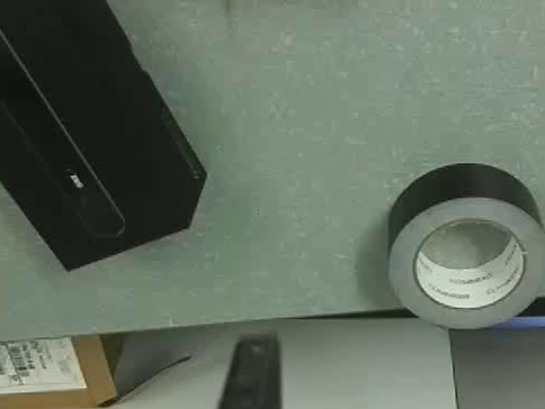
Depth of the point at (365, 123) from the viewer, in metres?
0.597 m
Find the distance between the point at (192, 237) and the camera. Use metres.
0.663 m
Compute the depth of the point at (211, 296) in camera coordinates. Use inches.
27.2 in
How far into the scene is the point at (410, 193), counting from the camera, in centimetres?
60.6 cm
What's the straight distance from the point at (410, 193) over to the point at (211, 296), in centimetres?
19.4 cm
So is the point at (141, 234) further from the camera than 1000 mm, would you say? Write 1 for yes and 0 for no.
0
